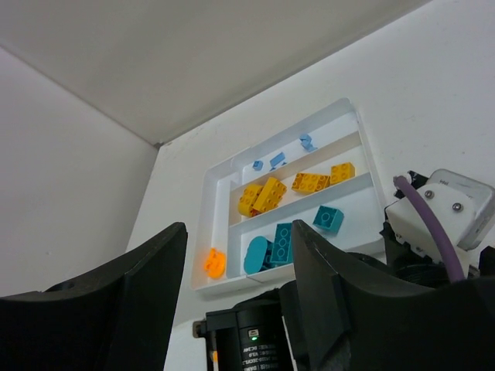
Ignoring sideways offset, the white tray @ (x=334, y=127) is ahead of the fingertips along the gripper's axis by thirteen inches.
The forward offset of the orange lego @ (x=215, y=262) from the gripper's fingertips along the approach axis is seven inches.
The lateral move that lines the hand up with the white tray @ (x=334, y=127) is six inches right.
